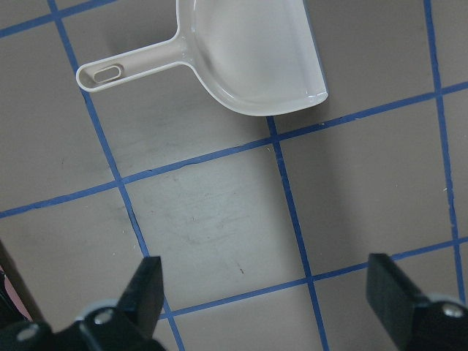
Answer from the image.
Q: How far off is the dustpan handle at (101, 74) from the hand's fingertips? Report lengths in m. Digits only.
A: 0.320
